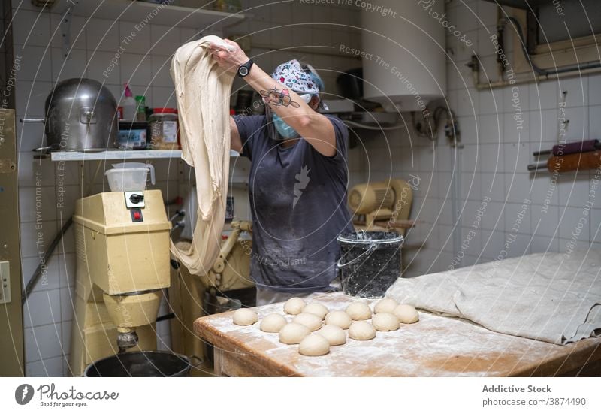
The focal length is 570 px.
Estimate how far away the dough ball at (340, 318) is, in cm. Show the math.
Edge pixels: (326, 315), (352, 322)
Actual size: about 7.1 cm
Size in the image = sqrt((352 - 326)^2 + (322 - 315)^2) = 27 px
Distance = focal length * actual size / size in the image = 570 * 7.1 / 27 = 149.9 cm
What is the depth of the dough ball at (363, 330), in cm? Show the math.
Edge pixels: (348, 330), (376, 330)
Actual size: about 6.9 cm
Size in the image = 376 - 348 = 28 px
Distance = focal length * actual size / size in the image = 570 * 6.9 / 28 = 140.5 cm
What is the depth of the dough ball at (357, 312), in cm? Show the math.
Edge pixels: (345, 311), (371, 311)
Actual size: about 7.1 cm
Size in the image = 371 - 345 = 26 px
Distance = focal length * actual size / size in the image = 570 * 7.1 / 26 = 155.7 cm
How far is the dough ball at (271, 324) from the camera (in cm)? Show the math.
Edge pixels: (259, 323), (287, 323)
Actual size: about 7.0 cm
Size in the image = 287 - 259 = 28 px
Distance = focal length * actual size / size in the image = 570 * 7.0 / 28 = 142.5 cm
